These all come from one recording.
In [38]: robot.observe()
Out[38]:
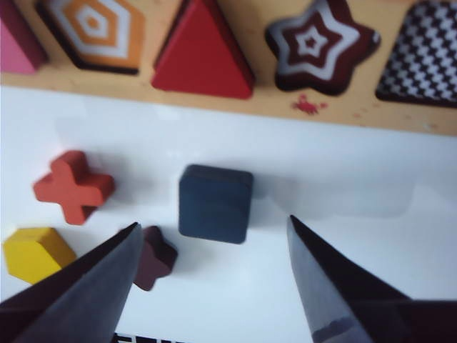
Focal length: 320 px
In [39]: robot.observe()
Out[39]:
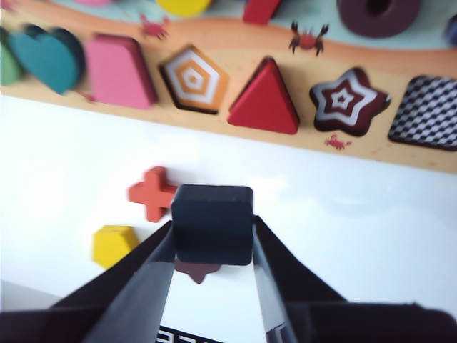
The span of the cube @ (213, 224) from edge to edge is 3 cm.
